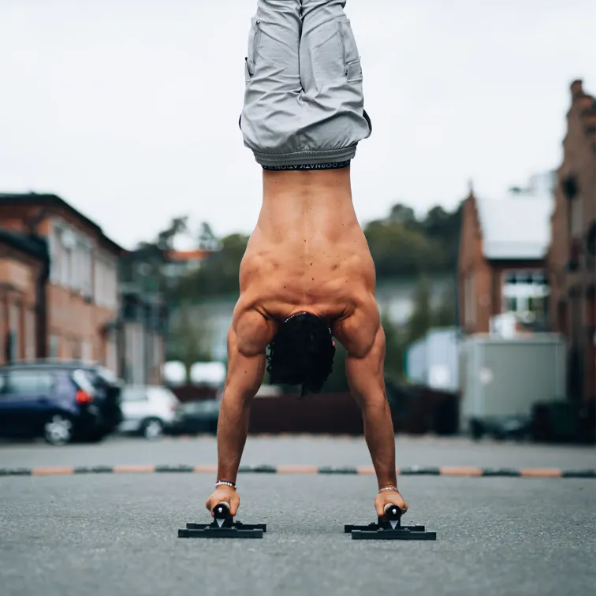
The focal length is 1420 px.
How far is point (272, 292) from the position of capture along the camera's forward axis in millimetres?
6918

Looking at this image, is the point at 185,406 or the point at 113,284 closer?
the point at 185,406

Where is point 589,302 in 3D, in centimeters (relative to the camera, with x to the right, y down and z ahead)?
(769, 11, 3753)

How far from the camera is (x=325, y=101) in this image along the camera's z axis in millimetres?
6957

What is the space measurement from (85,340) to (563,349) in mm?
19990

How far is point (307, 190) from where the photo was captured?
7027 millimetres

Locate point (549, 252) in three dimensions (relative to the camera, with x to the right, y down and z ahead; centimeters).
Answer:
(784, -141, 4425)

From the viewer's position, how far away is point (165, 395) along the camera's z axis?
4109 cm

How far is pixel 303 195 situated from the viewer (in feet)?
23.0

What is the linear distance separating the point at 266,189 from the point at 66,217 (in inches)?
1664

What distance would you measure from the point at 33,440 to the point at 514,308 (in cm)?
2520

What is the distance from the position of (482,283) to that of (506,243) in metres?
1.89

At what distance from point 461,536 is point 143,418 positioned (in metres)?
33.7

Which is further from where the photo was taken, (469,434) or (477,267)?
(477,267)

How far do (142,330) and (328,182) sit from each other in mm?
62154

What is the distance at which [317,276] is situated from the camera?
272 inches

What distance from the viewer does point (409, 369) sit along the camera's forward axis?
64.6 metres

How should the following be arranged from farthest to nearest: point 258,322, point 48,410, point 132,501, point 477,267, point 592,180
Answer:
1. point 477,267
2. point 592,180
3. point 48,410
4. point 132,501
5. point 258,322

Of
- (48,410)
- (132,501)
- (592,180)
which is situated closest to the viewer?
(132,501)

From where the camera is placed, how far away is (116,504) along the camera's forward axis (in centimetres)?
884

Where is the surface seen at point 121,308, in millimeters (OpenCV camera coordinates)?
(-7823, 470, 62812)

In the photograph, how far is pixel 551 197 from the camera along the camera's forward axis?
56.2m

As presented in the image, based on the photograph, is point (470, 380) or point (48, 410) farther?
point (470, 380)
